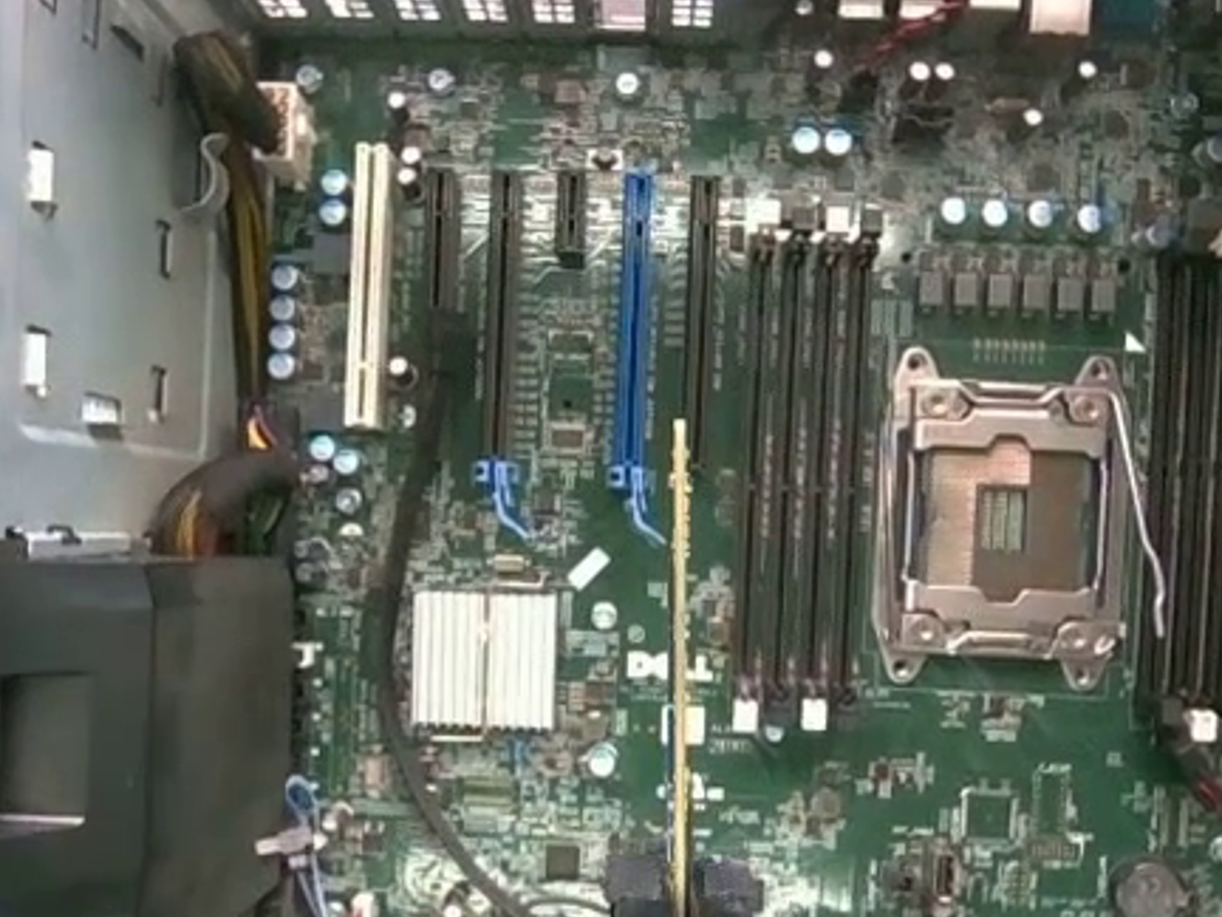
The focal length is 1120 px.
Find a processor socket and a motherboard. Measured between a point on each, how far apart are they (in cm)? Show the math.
Processor socket: pixel (999, 496), depth ≈ 34.3 cm
Motherboard: pixel (960, 298), depth ≈ 33.8 cm
Offset across the image ≈ 6.2 cm
Depth offset = 34.3 - 33.8 = 0.5 cm
Distance = sqrt(offset across the image^2 + depth offset^2) = sqrt(6.2^2 + 0.5^2) = 6.2 cm
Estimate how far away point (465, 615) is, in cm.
34.5
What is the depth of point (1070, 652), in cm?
34.1
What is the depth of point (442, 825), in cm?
34.6
